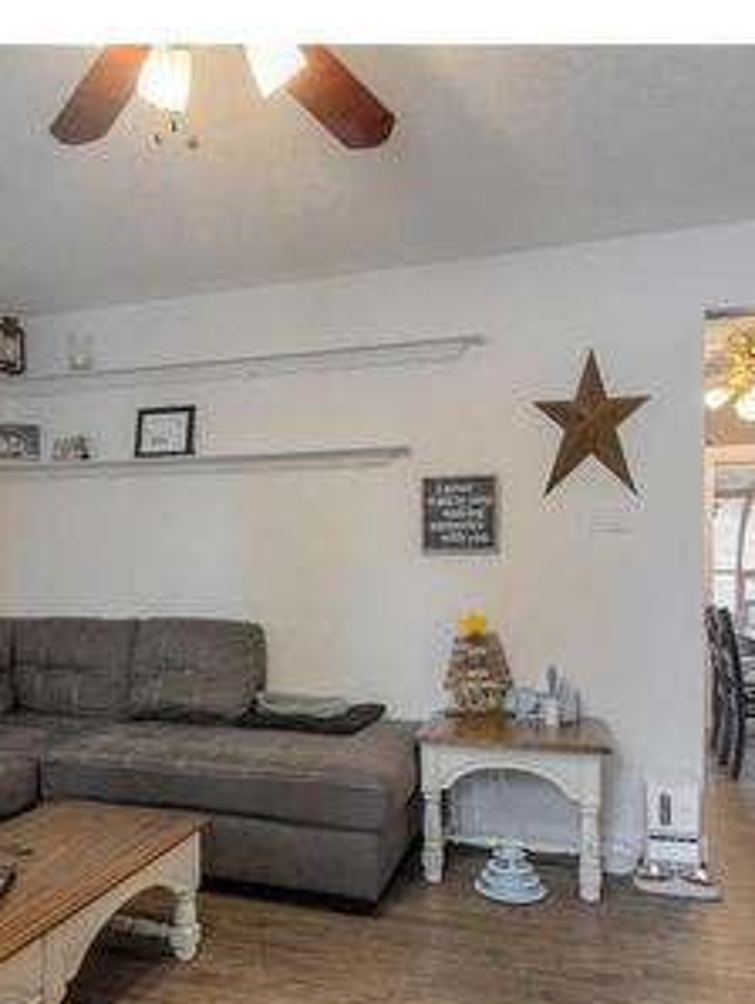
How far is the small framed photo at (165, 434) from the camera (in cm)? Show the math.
Edge pixels: (134, 432), (195, 432)
Actual size ≈ 30.3 cm
Size in the image = 195 − 134 = 61 px
Focal length ≈ 740 px
Distance = focal length × actual size / size in the image = 740 × 30.3 / 61 = 367.6 cm
